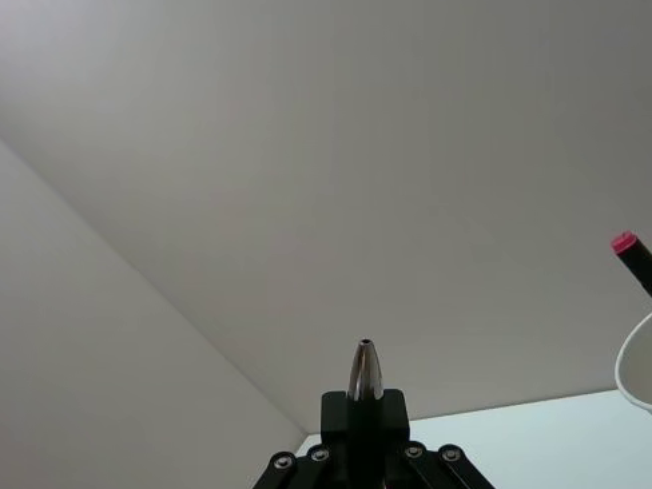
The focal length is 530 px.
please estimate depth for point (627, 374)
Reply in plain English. Depth: 27.5cm.
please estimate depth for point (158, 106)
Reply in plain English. Depth: 54.6cm.
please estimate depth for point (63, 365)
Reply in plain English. Depth: 74.0cm.
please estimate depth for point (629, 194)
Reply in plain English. Depth: 32.4cm.
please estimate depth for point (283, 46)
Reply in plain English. Depth: 40.5cm.
